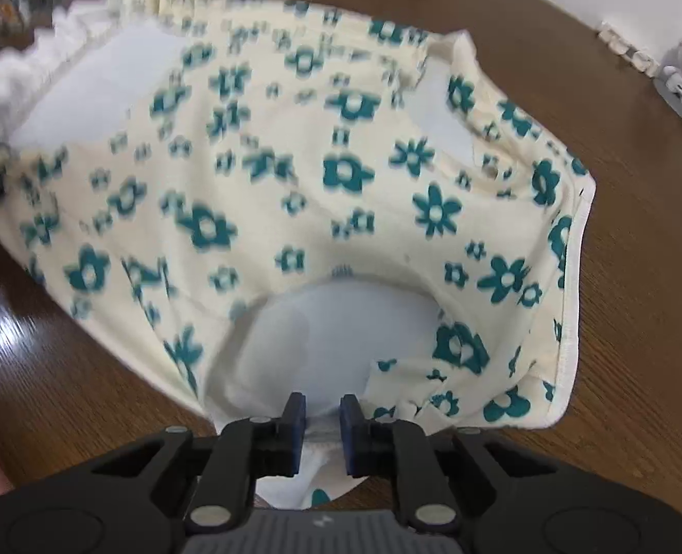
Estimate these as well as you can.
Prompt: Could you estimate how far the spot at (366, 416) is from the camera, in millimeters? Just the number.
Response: 162

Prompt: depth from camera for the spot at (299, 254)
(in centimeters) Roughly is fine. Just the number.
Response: 20

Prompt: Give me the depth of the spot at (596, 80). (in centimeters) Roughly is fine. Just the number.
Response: 33

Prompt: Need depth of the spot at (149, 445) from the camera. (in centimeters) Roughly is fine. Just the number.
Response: 8

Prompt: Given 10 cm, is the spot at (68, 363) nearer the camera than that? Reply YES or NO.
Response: NO

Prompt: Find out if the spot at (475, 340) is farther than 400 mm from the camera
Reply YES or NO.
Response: NO

